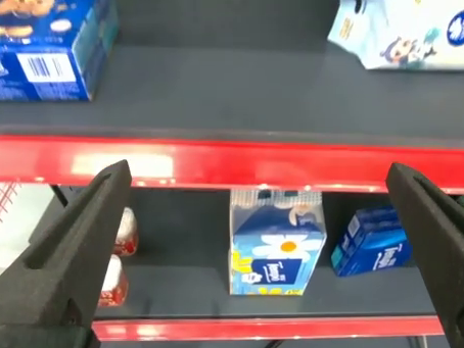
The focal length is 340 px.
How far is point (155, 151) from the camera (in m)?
0.273
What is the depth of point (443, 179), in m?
0.291
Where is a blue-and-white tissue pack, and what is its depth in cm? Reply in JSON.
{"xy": [463, 35], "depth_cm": 32.7}
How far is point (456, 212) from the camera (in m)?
0.097
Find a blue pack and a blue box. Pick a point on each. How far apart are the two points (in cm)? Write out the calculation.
Blue pack: pixel (372, 249), depth ≈ 58.6 cm
Blue box: pixel (277, 217), depth ≈ 49.4 cm
Offset in the image plane ≈ 18.9 cm
Depth offset = 58.6 − 49.4 = 9.2 cm
Distance = √(offset in the image plane² + depth offset²) = √(18.9² + 9.2²) = 21.0 cm
